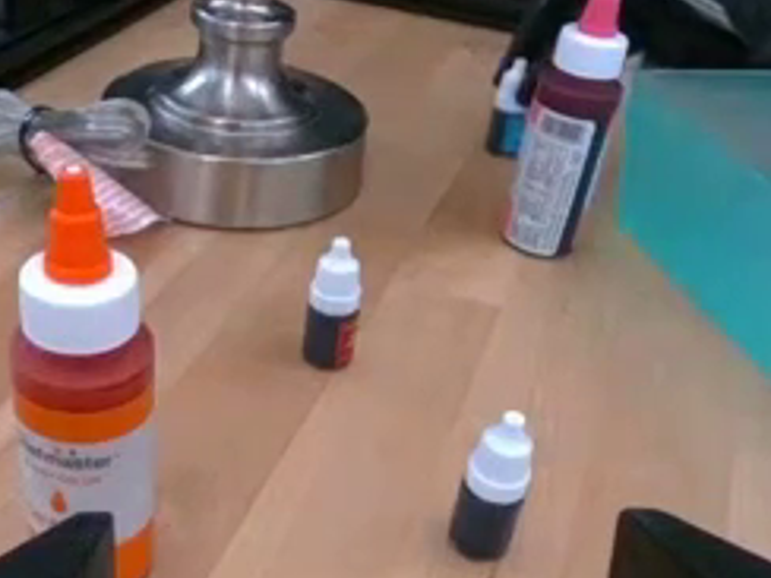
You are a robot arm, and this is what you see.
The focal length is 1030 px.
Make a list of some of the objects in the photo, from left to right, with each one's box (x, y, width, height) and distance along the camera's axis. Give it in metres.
- silver metal lamp base: [104, 60, 263, 171], 0.442 m
- small white cap bottle: [303, 237, 57, 133], 0.368 m
- small white cap bottle: [449, 411, 85, 151], 0.294 m

